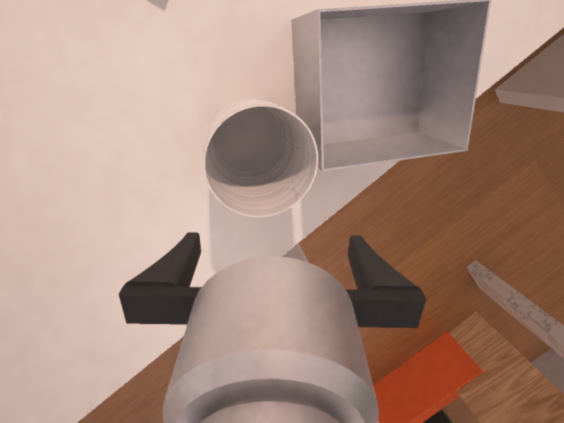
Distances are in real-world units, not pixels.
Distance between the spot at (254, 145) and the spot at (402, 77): 17.6 centimetres
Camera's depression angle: 63°
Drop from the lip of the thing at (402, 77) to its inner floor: 8.1 centimetres
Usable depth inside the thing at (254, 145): 9.8 centimetres
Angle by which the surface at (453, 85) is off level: 90°
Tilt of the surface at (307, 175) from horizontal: 89°
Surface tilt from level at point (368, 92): 0°
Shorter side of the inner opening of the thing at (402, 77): 12.2 centimetres
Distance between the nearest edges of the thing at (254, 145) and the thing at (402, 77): 1.0 centimetres
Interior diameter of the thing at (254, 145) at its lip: 8.8 centimetres
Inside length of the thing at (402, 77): 14.2 centimetres
